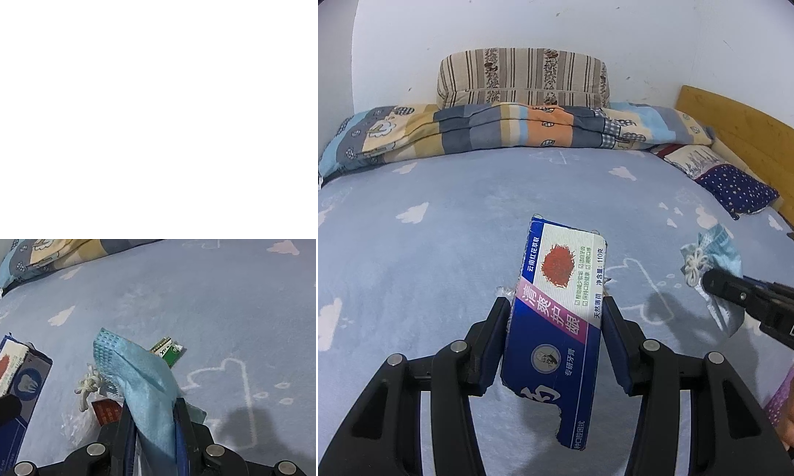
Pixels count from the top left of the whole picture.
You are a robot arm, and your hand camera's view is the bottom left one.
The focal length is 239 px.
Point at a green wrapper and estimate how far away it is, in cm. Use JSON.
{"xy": [167, 351], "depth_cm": 32.8}
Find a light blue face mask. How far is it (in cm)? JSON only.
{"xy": [151, 383], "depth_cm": 11.0}
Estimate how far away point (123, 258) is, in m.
0.749
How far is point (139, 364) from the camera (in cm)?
11.2
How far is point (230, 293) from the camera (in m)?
0.421
